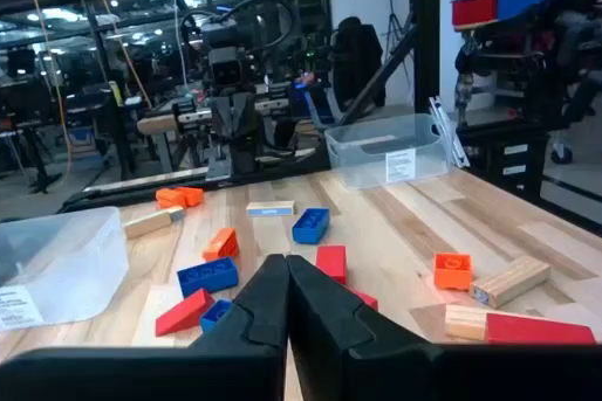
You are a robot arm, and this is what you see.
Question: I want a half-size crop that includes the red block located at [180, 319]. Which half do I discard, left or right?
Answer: right

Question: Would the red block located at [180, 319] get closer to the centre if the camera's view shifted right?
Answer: no

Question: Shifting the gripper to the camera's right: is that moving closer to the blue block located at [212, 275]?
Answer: no

